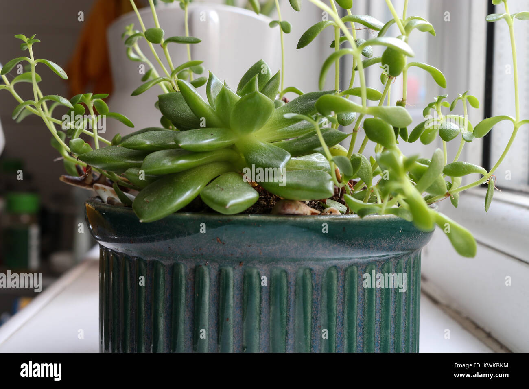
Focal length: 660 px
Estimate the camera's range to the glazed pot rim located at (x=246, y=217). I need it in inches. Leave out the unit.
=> 9.8
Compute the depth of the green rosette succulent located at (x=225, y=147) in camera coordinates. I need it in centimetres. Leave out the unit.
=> 27.5
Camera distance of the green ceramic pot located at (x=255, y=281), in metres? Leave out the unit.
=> 0.261
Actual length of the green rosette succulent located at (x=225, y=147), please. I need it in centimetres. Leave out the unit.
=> 10.7
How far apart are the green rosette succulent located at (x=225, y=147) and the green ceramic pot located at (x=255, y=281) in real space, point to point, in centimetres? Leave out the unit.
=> 5.8
